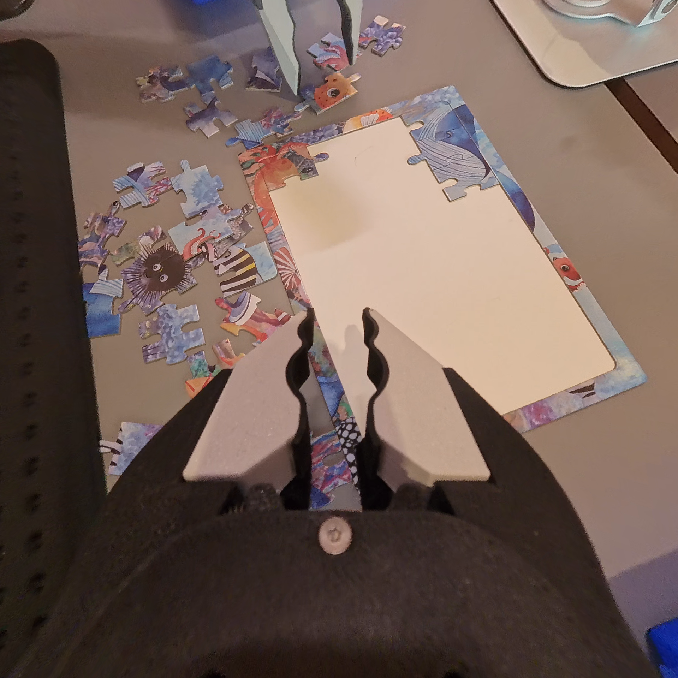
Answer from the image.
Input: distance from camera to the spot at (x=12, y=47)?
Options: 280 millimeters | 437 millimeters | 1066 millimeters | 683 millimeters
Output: 280 millimeters
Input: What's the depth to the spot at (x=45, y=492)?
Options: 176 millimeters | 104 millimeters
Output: 176 millimeters
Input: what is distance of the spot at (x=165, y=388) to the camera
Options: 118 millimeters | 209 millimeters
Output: 209 millimeters
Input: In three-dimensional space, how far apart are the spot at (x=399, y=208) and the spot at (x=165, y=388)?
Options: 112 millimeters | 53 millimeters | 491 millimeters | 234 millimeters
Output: 234 millimeters
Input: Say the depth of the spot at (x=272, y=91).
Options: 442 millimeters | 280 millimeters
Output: 280 millimeters
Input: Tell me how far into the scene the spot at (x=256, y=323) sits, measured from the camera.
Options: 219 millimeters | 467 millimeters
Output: 219 millimeters
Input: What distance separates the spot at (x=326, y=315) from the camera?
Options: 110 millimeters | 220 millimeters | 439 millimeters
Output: 220 millimeters
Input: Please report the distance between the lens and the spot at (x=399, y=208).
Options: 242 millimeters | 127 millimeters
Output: 242 millimeters
